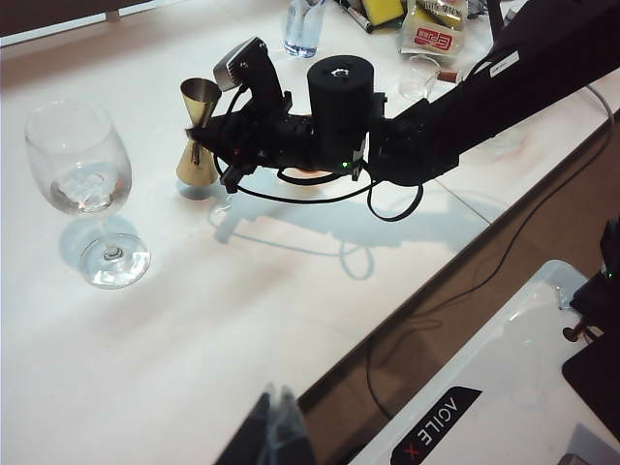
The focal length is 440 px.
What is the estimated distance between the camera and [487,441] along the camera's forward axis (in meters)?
0.47

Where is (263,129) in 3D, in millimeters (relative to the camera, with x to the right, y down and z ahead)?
(-57, -110, 463)

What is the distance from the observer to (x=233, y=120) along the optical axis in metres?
0.47

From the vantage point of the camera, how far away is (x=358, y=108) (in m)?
0.40

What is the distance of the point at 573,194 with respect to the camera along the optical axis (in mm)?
1823

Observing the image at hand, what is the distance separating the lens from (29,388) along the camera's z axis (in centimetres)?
42.4

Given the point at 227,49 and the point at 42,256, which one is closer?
the point at 42,256

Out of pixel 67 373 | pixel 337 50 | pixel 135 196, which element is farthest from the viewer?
pixel 337 50

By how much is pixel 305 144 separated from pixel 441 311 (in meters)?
1.07

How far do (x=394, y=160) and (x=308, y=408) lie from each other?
0.91 meters

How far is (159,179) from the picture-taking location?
1.956 feet

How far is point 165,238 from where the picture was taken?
1.788 ft

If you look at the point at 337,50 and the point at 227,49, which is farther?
the point at 337,50

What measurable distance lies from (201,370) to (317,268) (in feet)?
0.60

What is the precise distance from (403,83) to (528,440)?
1.996ft

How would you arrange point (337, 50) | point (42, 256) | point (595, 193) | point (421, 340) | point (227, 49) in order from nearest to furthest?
1. point (42, 256)
2. point (227, 49)
3. point (337, 50)
4. point (421, 340)
5. point (595, 193)

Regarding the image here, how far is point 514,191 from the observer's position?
700 mm

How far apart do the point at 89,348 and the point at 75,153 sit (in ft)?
0.70

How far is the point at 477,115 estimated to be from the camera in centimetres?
36.7

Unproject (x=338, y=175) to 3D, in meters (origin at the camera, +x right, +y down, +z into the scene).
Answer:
(0.022, -0.061, 0.466)

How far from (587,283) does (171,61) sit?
2.333ft

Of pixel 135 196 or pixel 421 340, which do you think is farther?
pixel 421 340

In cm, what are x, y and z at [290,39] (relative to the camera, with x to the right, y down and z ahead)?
(-5.1, -35.1, 79.6)
